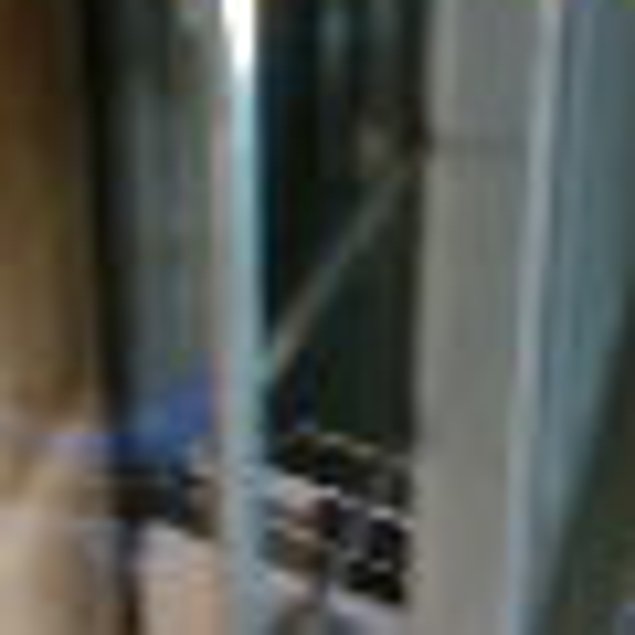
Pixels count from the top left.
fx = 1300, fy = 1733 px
1. What's farther from the viewpoint: the spot at x=534, y=206 or the spot at x=174, y=555?
The spot at x=174, y=555
2. How far is the spot at x=164, y=597 away from the spot at x=534, y=206?
7.1 inches
3. Which one is more in the foreground, the spot at x=164, y=597 or the spot at x=523, y=121?
The spot at x=523, y=121
4. I'd like the distance from the camera to the spot at x=460, y=132.
4.8 inches
